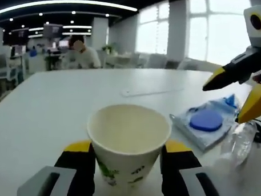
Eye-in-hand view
Operator: Between the counter @ (53, 104) and the cup @ (128, 147), which is nearer the lens? Tell me briefly.
Robot: The cup, I think.
Operator: How far does the point at (38, 32) sit from the counter @ (53, 104)? Report lengths in metres. Tell me briefly.
Robot: Straight line: 6.48 meters.
Operator: Could you estimate how far the point at (127, 170) is from the camera? Report lengths in metres. Tell me briefly.
Robot: Around 0.08 meters.
